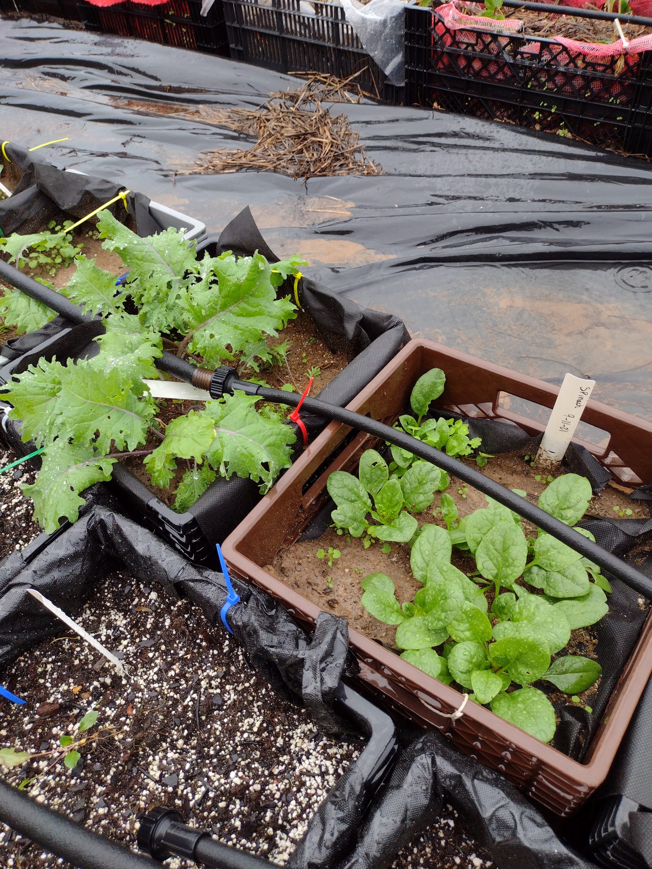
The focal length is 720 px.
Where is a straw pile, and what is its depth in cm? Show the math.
Location: (294, 135)
Opposite edges: (177, 173), (349, 126)
Size in the image = √((349 - 177)² + (173 - 126)²) = 178 px
Actual size ≈ 29.6 cm
Distance from the camera = focal length × actual size / size in the image = 720 × 29.6 / 178 = 119.7 cm
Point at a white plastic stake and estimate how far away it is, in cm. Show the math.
Location: (76, 628)
Opposite edges: (28, 588), (123, 668)
Size in the image = √((123 - 28)² + (668 - 588)²) = 124 px
Actual size ≈ 10.7 cm
Distance from the camera = focal length × actual size / size in the image = 720 × 10.7 / 124 = 62.1 cm
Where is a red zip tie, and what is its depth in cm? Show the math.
Location: (296, 413)
Opposite edges: (303, 445), (311, 377)
Size in the image = √((311 - 303)² + (445 - 377)²) = 68 px
Actual size ≈ 6.5 cm
Distance from the camera = focal length × actual size / size in the image = 720 × 6.5 / 68 = 68.8 cm
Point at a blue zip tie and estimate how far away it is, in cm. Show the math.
Location: (229, 588)
Opposite edges: (218, 543), (231, 632)
Size in the image = √((231 - 218)² + (632 - 543)²) = 90 px
Actual size ≈ 7.6 cm
Distance from the camera = focal length × actual size / size in the image = 720 × 7.6 / 90 = 60.8 cm
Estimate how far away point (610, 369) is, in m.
0.83
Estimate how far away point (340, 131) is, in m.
1.19
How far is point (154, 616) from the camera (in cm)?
69.5
